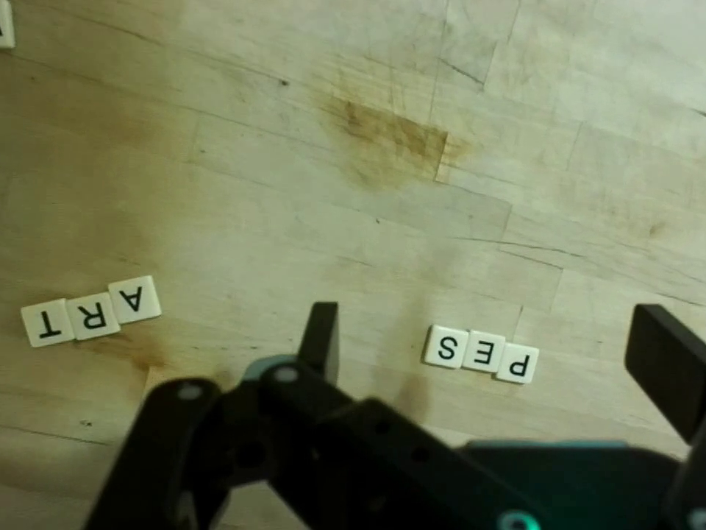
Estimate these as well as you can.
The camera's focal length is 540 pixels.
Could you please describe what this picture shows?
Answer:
A black gripper is above a worn, light wooden surface with small white letter tiles, including one group reading A, R, T and another reading P, E, S, seen upside down.
Estimate the distance from the camera to the tile @ (x=134, y=299). Measure in inches. Format: JSON
Answer:
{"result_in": 9.6}
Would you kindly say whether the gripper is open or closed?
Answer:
It is open.
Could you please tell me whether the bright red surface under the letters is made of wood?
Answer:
It's wood, but light tan, not red.
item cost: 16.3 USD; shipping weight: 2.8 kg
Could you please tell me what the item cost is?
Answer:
The item cost is 16.3 USD.
